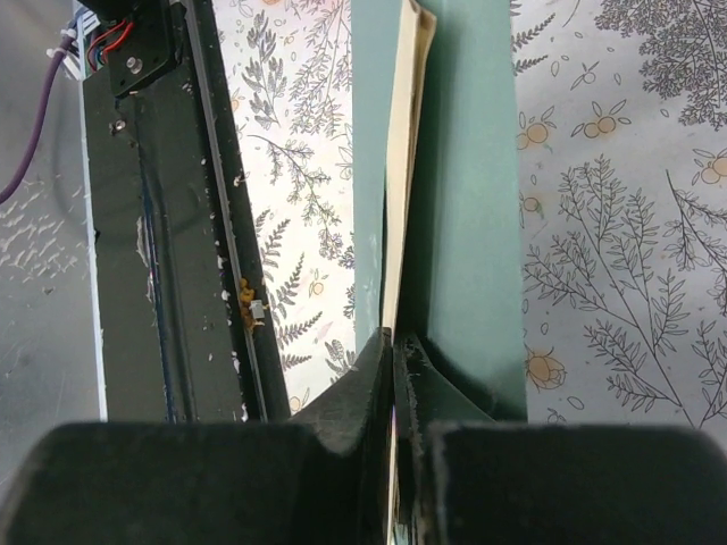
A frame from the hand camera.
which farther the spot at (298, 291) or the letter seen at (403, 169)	the spot at (298, 291)
